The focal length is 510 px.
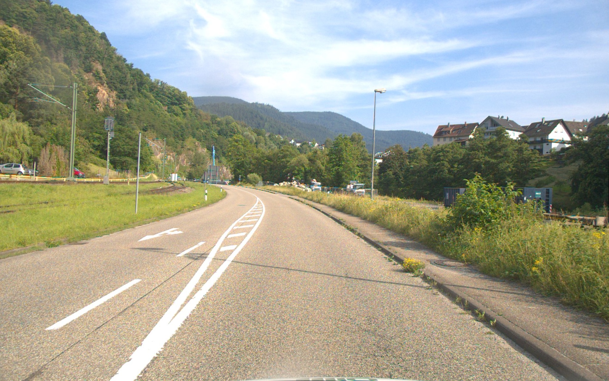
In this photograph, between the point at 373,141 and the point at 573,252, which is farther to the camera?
the point at 373,141

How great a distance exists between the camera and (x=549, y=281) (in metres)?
7.56

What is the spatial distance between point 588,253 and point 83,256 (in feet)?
32.0

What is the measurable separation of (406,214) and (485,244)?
6191mm

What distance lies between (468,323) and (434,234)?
7.67m

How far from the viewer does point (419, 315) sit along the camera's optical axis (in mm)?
6353

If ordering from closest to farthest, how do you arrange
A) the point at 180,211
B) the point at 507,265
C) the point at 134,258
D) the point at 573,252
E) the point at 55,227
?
the point at 573,252, the point at 507,265, the point at 134,258, the point at 55,227, the point at 180,211

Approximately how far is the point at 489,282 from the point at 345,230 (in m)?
11.0

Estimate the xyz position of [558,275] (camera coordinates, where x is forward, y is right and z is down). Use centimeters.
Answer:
(753, 366, 124)

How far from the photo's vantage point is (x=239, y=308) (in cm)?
659

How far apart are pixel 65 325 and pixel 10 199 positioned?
24462 mm

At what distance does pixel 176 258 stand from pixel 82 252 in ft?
8.51

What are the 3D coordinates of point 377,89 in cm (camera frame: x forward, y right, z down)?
(3598, 478, -654)

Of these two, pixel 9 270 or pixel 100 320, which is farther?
pixel 9 270

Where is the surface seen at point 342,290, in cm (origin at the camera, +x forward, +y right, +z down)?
(793, 51, 151)

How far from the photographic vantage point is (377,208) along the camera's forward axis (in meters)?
23.9

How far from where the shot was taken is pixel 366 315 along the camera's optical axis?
6289 millimetres

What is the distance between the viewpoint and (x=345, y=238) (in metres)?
15.9

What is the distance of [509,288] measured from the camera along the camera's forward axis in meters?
7.78

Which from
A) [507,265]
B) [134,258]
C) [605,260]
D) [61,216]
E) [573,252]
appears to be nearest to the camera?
[605,260]

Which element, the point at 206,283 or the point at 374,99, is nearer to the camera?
the point at 206,283

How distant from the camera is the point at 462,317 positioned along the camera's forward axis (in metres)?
6.18

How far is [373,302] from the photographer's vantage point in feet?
23.0
